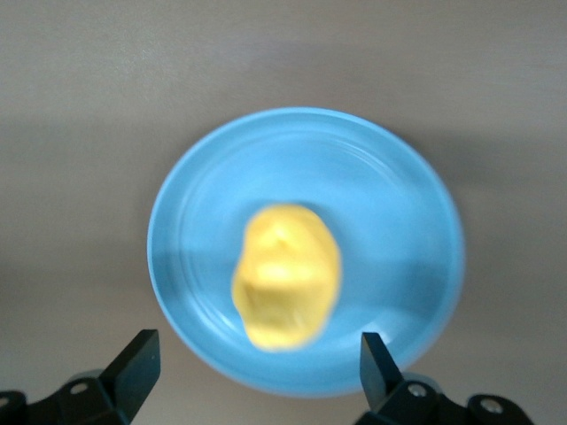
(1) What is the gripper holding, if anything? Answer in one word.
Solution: Nothing
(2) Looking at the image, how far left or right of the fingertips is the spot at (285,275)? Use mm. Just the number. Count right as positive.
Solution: +11
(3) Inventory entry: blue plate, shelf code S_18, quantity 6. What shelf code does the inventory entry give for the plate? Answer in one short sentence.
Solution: The shelf code is S_18.
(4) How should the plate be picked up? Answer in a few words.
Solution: Grip the rim, keep it level
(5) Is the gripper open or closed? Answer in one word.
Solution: Open
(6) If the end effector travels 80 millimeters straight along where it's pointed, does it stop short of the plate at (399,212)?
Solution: no
